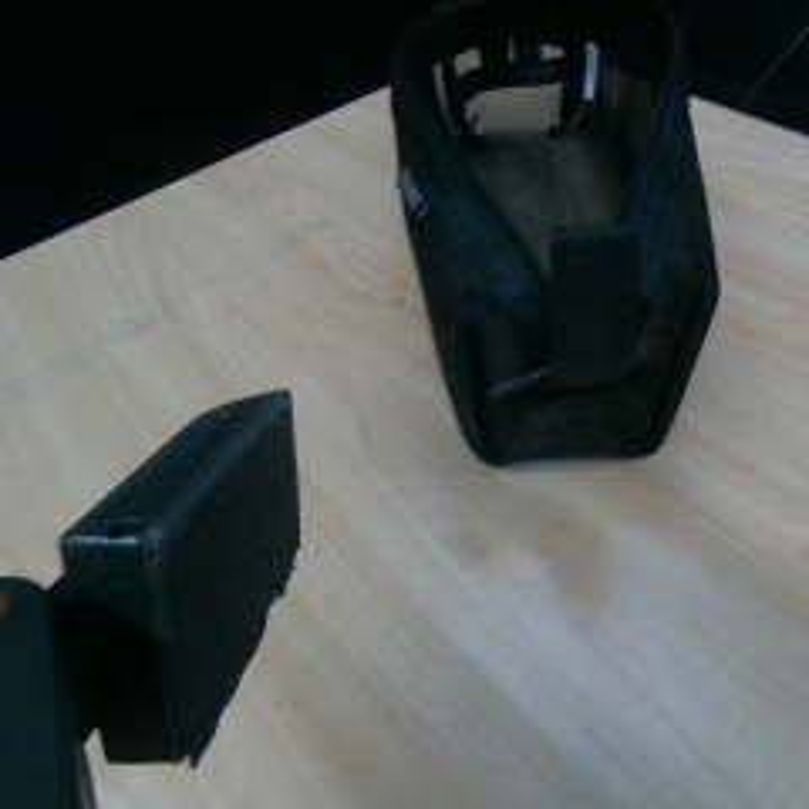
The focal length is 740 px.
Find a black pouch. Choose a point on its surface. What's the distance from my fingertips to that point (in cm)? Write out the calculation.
Where the fingertips would meet: at (555, 446), depth ≈ 11.2 cm
Black pouch: at (554, 210), depth ≈ 29.8 cm
Ahead = object depth − fingertip depth = 29.8 − 11.2 = 18.6 cm
Right of the fingertips ≈ 1.4 cm
Down from the fingertips ≈ -8.5 cm
Straight-line distance = √(ahead² + right² + down²) = √(18.6² + 1.4² + (-8.5)²) = 20.5 cm
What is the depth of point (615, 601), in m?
0.183
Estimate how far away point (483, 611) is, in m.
0.183
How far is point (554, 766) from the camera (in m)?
0.158
